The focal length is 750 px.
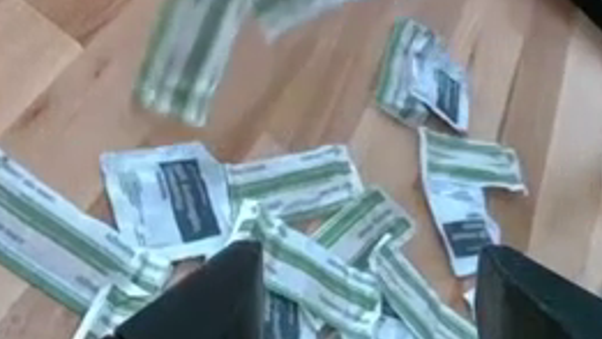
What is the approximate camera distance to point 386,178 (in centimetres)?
41.0

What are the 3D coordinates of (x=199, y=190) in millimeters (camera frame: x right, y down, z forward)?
(-45, 9, 334)

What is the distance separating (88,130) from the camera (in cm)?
31.9

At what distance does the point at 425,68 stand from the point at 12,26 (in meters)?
0.250

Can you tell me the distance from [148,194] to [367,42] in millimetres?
193

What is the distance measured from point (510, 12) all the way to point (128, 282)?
39.6cm

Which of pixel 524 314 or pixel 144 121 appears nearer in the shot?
pixel 524 314

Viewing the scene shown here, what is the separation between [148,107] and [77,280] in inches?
3.56

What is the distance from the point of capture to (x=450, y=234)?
417mm

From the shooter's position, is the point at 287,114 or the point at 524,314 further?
the point at 287,114

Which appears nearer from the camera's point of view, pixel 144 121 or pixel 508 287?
pixel 508 287

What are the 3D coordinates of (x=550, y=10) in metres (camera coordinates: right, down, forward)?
(0.206, -0.131, 0.613)

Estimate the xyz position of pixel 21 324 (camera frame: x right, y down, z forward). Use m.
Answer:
(-0.100, 0.055, 0.269)

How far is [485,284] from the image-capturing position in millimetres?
100

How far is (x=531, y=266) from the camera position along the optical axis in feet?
0.316

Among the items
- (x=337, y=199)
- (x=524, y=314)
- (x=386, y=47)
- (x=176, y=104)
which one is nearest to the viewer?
(x=524, y=314)

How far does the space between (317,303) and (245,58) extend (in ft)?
0.437

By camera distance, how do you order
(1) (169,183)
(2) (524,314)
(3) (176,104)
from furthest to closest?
(3) (176,104), (1) (169,183), (2) (524,314)

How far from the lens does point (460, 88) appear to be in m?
0.485

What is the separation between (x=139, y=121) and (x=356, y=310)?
13.3 cm

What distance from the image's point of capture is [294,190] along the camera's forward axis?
36.4cm

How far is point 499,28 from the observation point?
21.74 inches

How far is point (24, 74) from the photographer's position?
0.313 meters
